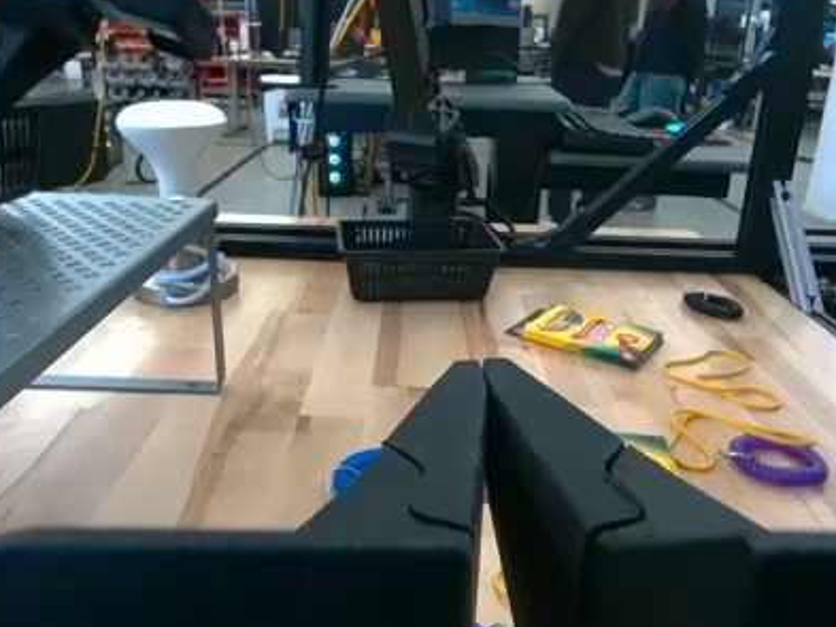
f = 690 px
Along the approach direction, how far must the gripper still advance to reach the purple coil located at (781, 477)? Round it.
Answer: 24 cm.
Measure the sideways offset of the purple coil located at (781, 477) from the jaws. Round it.
Answer: 20 cm to the right or so.
In its own camera frame, must the tool tip rise or drop to point straight at the purple coil located at (781, 477)?
Answer: Down.
